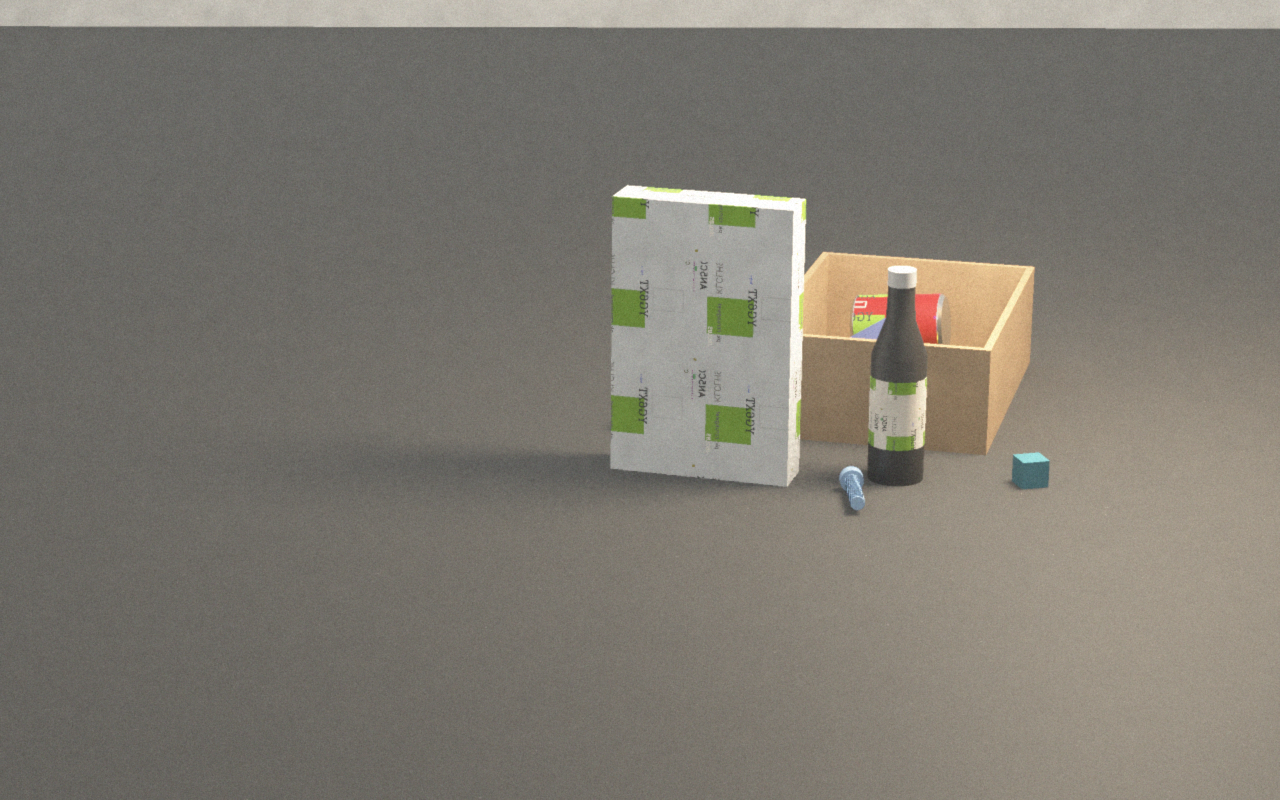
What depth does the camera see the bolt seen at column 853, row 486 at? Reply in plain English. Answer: Close to 3.07 m.
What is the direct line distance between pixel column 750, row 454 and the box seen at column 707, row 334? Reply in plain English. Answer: Somewhere around 0.14 m.
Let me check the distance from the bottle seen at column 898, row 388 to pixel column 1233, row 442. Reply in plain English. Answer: Approximately 0.44 m.
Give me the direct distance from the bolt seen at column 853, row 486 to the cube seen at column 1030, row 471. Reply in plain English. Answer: approx 0.20 m
